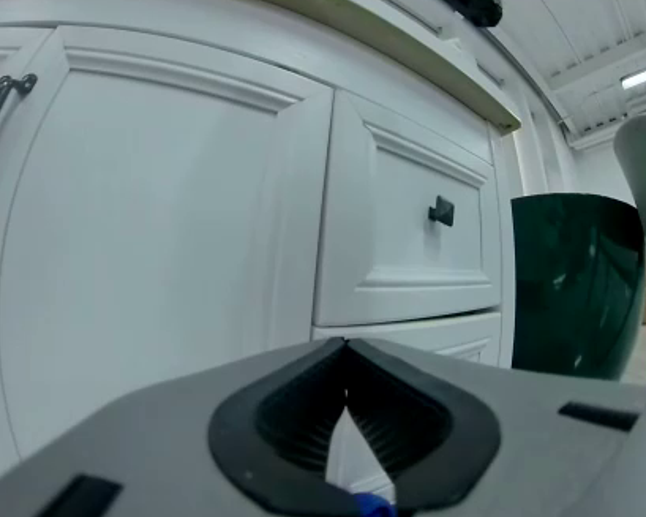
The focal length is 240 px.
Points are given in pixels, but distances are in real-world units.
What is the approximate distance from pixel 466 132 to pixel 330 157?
24.8cm

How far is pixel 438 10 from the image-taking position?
3.884 ft

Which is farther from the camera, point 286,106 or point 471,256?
point 471,256

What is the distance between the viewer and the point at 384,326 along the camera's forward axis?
212 mm

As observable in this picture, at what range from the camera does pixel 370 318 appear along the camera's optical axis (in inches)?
8.15

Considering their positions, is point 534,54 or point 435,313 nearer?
point 435,313

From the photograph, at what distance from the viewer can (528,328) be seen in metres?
0.54

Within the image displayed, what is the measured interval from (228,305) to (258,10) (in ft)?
0.93

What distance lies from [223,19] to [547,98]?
4.05 meters

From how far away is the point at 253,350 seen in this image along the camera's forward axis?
0.17m

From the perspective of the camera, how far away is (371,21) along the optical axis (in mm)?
186

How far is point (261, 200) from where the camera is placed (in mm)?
175

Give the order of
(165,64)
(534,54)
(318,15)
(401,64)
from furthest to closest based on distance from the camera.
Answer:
(534,54) > (401,64) > (318,15) > (165,64)

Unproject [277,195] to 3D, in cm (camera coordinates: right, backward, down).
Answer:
(-3.6, -17.9, -4.8)

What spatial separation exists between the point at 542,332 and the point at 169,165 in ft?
2.82

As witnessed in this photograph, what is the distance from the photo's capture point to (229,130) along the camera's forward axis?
0.17 meters

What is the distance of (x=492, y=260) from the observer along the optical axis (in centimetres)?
29.6

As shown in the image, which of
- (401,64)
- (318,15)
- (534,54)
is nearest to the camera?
(318,15)

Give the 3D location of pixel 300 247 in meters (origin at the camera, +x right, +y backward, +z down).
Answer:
(-0.017, -0.184, -0.008)

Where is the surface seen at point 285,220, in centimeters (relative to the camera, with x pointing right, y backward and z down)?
(-2.9, -18.0, -2.9)

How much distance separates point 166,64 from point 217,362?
235 mm

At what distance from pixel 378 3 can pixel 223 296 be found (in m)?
0.35

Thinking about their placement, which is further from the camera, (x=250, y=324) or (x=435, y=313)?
(x=435, y=313)
